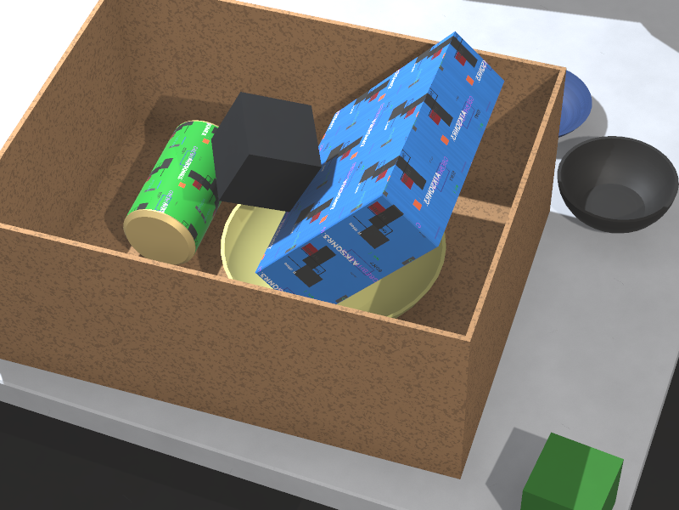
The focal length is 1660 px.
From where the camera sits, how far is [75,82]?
139.7cm

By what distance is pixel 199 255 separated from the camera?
144.3 cm

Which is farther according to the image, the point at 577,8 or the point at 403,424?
the point at 577,8

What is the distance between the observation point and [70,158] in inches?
55.98

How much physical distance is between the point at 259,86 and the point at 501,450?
1.310ft

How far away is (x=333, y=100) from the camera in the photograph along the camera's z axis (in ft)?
4.78

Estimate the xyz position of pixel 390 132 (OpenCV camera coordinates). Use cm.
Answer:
(4.0, -9.5, 127.9)

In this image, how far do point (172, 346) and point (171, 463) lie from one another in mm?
1163

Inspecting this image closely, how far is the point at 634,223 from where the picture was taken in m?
1.41

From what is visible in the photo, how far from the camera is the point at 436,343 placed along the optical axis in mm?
1174

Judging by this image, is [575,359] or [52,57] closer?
[575,359]

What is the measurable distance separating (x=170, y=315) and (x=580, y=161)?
43.3 centimetres

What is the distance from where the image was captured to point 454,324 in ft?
4.55

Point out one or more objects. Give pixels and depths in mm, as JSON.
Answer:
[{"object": "box", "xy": [385, 176], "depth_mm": 1215}, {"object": "cube", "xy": [266, 152], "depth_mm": 1273}]

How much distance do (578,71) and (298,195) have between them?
406 mm

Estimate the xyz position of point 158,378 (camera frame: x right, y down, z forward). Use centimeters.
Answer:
(-14.4, 9.8, 132.0)

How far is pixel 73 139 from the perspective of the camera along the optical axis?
1.42 meters

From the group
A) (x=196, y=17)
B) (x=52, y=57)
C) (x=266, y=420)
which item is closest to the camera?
(x=266, y=420)
